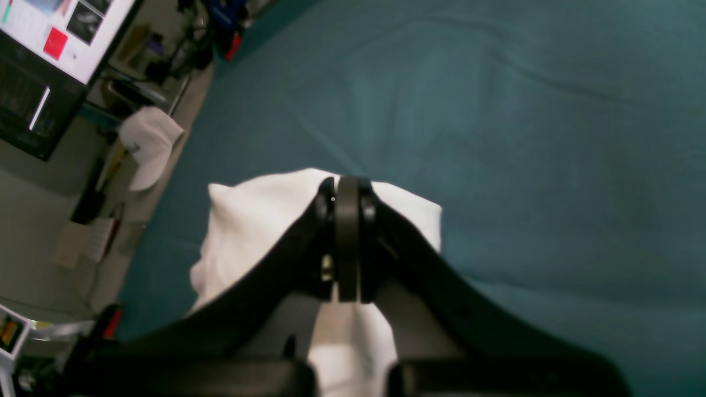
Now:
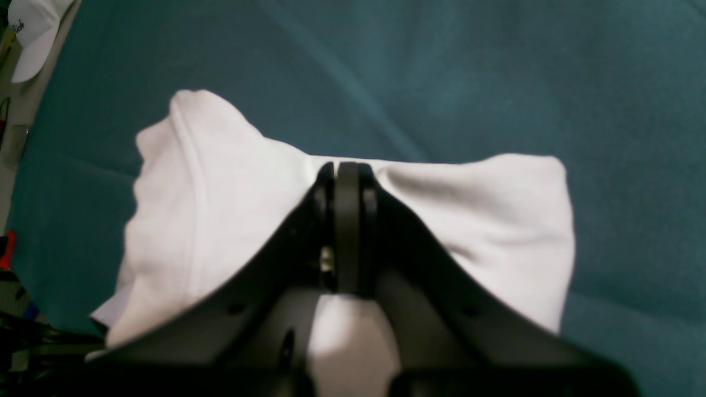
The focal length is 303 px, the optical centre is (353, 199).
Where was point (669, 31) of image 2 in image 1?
[552, 109]
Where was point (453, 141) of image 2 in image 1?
[429, 190]
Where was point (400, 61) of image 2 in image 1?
[397, 144]
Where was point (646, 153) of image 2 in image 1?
[544, 185]
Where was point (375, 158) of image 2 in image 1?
hidden
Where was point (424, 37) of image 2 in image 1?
[411, 128]
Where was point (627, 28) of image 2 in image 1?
[527, 110]
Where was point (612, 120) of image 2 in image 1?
[523, 166]
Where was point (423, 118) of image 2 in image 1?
[411, 178]
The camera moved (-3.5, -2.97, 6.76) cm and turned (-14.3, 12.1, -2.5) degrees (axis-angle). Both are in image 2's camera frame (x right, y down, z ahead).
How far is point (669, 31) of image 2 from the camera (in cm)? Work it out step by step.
Same point in image 1: (552, 109)
Lens distortion: too large to triangulate
Estimated depth ~ 10.7 cm
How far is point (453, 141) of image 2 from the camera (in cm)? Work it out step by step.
Same point in image 1: (429, 190)
Lens distortion: small
Corrected for the turn = (429, 190) rotated by (14.3, -12.1, 2.5) degrees = (367, 115)
Shift in x = 367 - 453 = -86 px
Pixels from centre = 367 - 353 = 14 px
Depth = (focal length * move right - pixels from centre * move ahead) / shift = (303 * (-3.5) - 14 * 6.76) / (-86) = (-1060.5 - 94.64) / (-86) = -1155.14 / (-86) = 13.4 cm
